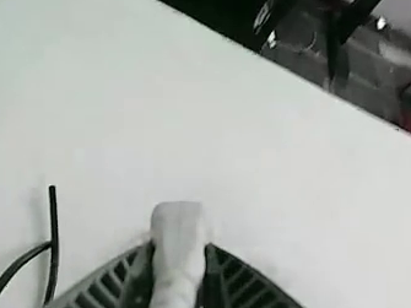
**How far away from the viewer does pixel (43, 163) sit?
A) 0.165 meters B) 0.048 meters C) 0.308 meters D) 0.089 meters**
C)

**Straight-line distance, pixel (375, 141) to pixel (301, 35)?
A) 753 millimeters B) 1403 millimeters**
B)

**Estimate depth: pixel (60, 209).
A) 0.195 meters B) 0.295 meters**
B)

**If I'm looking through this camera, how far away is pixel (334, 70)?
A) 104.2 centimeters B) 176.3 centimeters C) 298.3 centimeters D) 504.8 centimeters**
B)

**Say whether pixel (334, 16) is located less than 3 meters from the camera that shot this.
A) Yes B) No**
A)

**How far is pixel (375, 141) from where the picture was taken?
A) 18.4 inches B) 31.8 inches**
A)

